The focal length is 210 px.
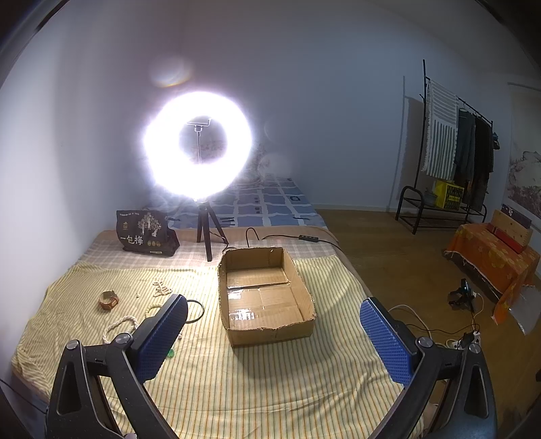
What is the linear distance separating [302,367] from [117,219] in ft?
2.374

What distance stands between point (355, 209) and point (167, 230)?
1.932 m

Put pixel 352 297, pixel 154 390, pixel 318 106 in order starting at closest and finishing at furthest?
pixel 154 390 → pixel 352 297 → pixel 318 106

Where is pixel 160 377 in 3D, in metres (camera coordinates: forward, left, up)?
(0.264, 0.199, -0.254)

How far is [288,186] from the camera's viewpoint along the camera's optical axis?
1507mm

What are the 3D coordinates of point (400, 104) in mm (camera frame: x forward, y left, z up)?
(1530, -1319, 1348)

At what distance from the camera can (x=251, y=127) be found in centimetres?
160.0

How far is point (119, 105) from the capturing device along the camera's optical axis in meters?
0.661

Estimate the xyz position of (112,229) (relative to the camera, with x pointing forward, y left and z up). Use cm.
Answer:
(77.2, 76.3, 2.3)

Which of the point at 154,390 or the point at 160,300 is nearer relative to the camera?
the point at 154,390

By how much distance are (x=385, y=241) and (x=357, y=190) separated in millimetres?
722

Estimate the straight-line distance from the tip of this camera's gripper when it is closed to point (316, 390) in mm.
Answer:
272

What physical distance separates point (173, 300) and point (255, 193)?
4.088ft

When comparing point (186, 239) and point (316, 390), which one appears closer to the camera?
point (316, 390)

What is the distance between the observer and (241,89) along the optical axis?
1.430 meters

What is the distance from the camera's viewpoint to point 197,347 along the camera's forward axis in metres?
0.337

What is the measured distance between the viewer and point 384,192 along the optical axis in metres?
1.992

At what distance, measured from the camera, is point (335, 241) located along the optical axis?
0.769 m

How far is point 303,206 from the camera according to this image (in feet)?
3.701

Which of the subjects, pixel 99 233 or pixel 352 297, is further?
pixel 99 233

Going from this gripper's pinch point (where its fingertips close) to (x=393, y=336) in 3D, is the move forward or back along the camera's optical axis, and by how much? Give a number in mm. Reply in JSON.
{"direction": "back", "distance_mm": 60}

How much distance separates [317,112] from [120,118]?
5.040 feet

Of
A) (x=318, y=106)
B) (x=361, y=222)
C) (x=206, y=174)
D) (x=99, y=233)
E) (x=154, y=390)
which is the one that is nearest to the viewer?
(x=154, y=390)

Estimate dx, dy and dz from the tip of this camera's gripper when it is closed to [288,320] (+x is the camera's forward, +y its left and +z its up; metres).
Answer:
(0.274, -0.033, -0.142)

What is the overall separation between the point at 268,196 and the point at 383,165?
140.7cm

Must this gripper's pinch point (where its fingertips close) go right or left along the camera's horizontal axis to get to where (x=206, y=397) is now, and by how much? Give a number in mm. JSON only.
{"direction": "left", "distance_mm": 109}

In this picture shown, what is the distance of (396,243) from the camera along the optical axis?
1.434 meters
